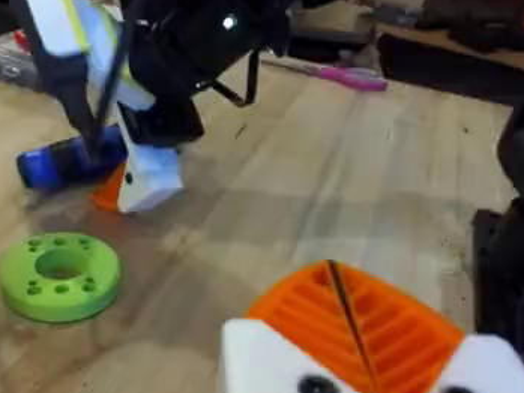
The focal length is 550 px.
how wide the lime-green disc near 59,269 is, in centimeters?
I'd say 8.4 centimeters.
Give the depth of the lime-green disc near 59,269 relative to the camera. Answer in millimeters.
Roughly 426 millimeters from the viewpoint.
